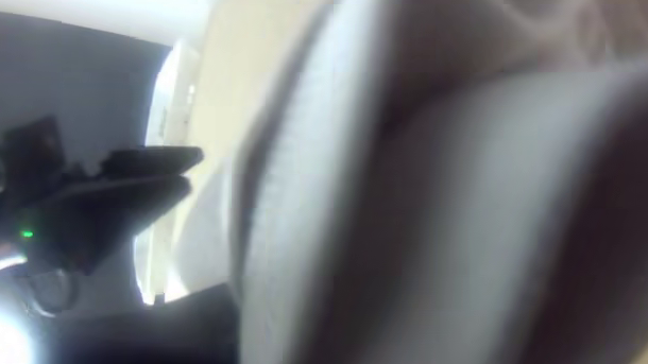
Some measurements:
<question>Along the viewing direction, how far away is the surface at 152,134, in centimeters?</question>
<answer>approximately 96.4cm</answer>
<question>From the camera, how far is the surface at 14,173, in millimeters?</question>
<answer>approximately 190mm</answer>
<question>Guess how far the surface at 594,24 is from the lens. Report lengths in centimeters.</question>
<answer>approximately 14.7cm</answer>
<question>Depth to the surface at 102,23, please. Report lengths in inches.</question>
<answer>approximately 47.3in</answer>
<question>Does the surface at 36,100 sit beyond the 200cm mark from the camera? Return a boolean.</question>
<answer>false</answer>
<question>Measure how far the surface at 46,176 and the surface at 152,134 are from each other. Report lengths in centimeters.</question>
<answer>approximately 82.8cm</answer>
